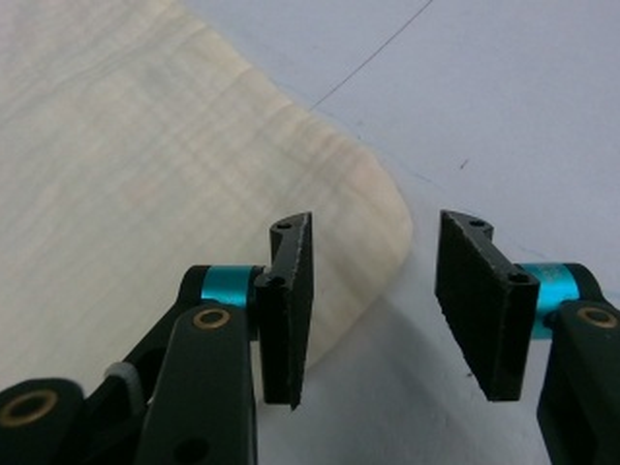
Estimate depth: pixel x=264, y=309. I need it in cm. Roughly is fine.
7
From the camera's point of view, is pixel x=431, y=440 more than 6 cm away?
Yes
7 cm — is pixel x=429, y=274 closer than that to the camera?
No
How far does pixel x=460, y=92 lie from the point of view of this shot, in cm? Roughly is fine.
15
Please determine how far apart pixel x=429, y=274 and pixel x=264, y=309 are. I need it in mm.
64
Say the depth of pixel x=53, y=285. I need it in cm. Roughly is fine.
14
